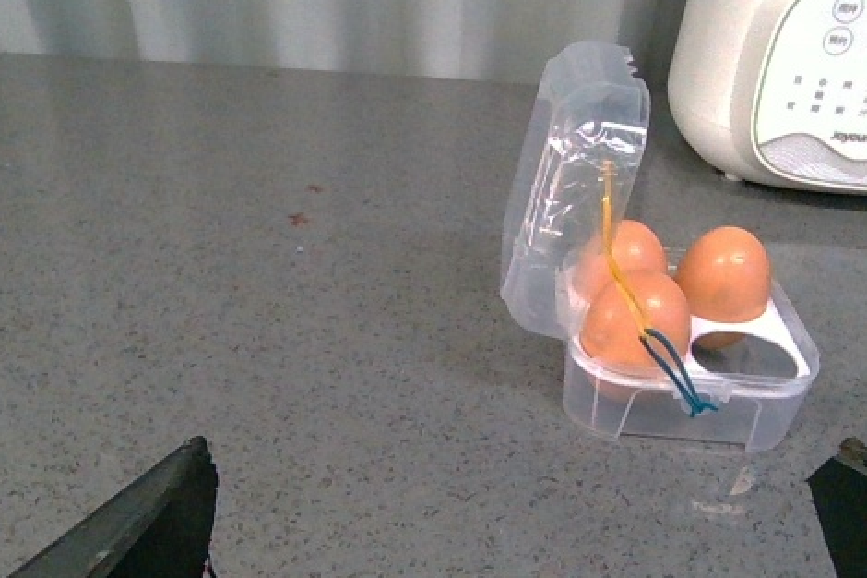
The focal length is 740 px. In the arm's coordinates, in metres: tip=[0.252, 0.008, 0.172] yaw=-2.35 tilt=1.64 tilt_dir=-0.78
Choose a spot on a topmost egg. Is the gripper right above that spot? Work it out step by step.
Topmost egg: at (722, 276)
Going straight down, the gripper lands: below the picture
Gap right in the picture ≈ 0.109 m
Gap up in the picture ≈ 0.202 m
Picture right, in the arm's axes = (cos(yaw), sin(yaw)) = (cos(-2.35), sin(-2.35)) = (-0.703, -0.711)
Picture up, in the arm's axes = (-sin(yaw), cos(yaw)) = (0.711, -0.703)
Move = gap right · picture right + gap up · picture up = 0.109 · (-0.703, -0.711) + 0.202 · (0.711, -0.703) = (0.067, -0.220) m
Goal = tip + move = (0.252, 0.008) + (0.067, -0.220) = (0.319, -0.212) m
Distance to move = √(0.067² + (-0.220)²) = 0.230 m
Lined up (within 0.02 m)? 0.230 ≥ 0.02, so no
